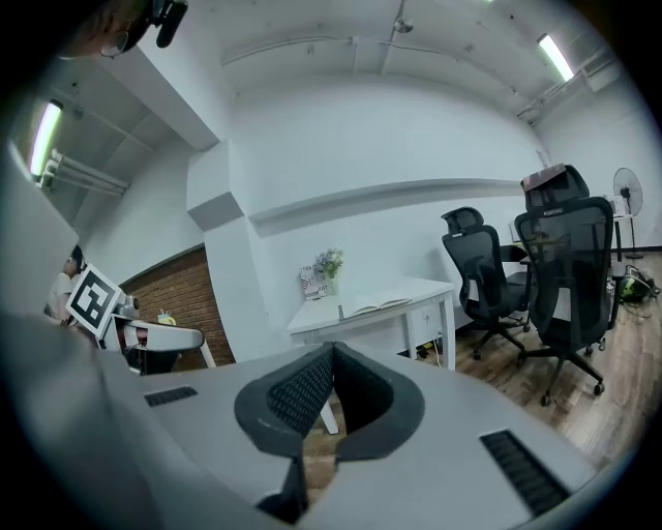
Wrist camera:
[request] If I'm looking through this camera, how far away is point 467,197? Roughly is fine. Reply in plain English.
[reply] Along the camera's viewing axis, point 467,197 is 126 centimeters out.
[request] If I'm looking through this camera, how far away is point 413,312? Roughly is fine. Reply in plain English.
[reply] Along the camera's viewing axis, point 413,312 is 123 centimeters out.
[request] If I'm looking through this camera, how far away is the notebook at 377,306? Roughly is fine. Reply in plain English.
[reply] Along the camera's viewing axis, the notebook at 377,306 is 61 centimeters out.
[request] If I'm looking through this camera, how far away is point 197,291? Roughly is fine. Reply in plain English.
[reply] Along the camera's viewing axis, point 197,291 is 124 centimeters out.
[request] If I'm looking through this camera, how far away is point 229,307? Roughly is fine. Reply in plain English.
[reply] Along the camera's viewing axis, point 229,307 is 104 centimeters out.
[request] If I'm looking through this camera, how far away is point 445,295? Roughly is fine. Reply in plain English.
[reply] Along the camera's viewing axis, point 445,295 is 66 centimeters out.
